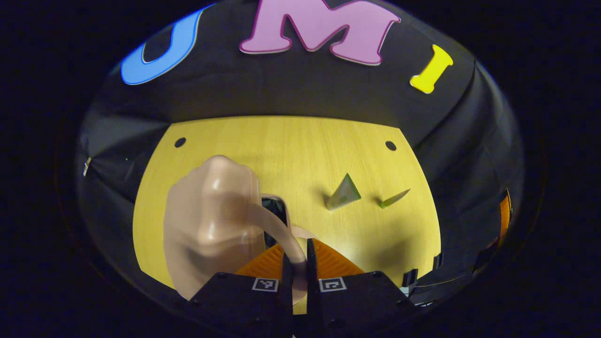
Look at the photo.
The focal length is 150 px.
**Question:** What is the distance between the camera and pixel (380,83)?
(A) 33 cm
(B) 69 cm
**Answer:** (A)

**Question:** Can you tell how far the yellow wooden desk at (300,155) is from the camera?
(A) 44 cm
(B) 19 cm
(C) 29 cm
**Answer:** (A)

**Question:** Check which of the pinkish-beige suitcase at (211,226) and pixel (329,119) is farther from the camera.
(A) pixel (329,119)
(B) the pinkish-beige suitcase at (211,226)
**Answer:** (A)

**Question:** Which would the camera see as farther away: pixel (209,136) or pixel (194,237)?
(A) pixel (209,136)
(B) pixel (194,237)
**Answer:** (A)

**Question:** is pixel (265,104) closer than 18 cm to the camera
(A) Yes
(B) No
**Answer:** (B)

**Question:** What's the distance from my viewpoint to pixel (276,125)?
(A) 48 cm
(B) 80 cm
**Answer:** (A)

**Question:** What's the depth of pixel (388,77) in this frame?
(A) 14 cm
(B) 7 cm
(C) 30 cm
(D) 3 cm
**Answer:** (C)

